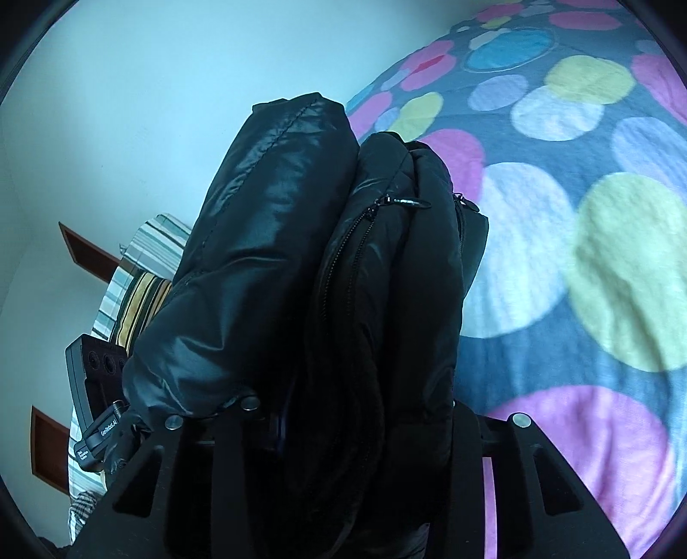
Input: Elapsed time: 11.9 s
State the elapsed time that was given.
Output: The elapsed time given is 11.9 s.
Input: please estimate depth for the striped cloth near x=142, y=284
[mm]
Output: 866 millimeters
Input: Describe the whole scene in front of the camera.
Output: A bundled black padded item with a zipper is held up close between the black jaws of a gripper. Behind it on the right is fabric covered in colorful dots, and on the left are striped fabrics, a black device and a pale wall. The view is tilted, with dark curved corners.
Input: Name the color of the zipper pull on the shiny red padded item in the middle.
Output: The padded item is black rather than red, and its zipper pull is black too.
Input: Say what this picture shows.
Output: It shows a gripper holding a folded black padded item with a zipper, beside a spread of polka-dot fabric.
